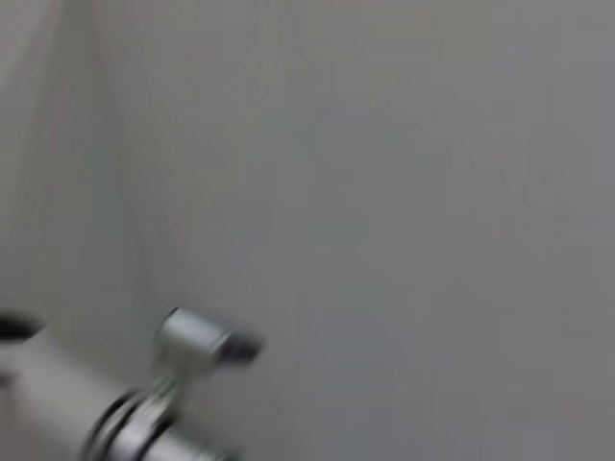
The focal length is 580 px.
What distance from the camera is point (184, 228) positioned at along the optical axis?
726 millimetres

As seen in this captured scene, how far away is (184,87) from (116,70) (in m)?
0.12

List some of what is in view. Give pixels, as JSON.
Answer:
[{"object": "blurred metal fitting", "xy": [197, 340]}]

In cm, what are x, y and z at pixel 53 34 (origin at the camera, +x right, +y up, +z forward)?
(-31.0, 23.5, 69.8)

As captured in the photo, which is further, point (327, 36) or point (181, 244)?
point (181, 244)

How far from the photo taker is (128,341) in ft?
2.65

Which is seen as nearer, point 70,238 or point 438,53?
point 438,53

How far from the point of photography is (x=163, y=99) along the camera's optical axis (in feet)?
2.25

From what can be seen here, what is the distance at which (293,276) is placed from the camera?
2.065ft

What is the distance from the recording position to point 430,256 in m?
0.52

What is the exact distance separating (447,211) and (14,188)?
0.49m

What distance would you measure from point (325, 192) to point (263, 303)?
0.565 ft

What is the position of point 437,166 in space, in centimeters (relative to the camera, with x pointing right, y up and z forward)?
(10.4, 5.5, 49.2)

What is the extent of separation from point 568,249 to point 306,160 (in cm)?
25.4

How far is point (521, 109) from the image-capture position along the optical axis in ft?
1.44

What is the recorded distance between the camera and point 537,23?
1.368 feet

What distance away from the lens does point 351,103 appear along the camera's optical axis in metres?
0.53
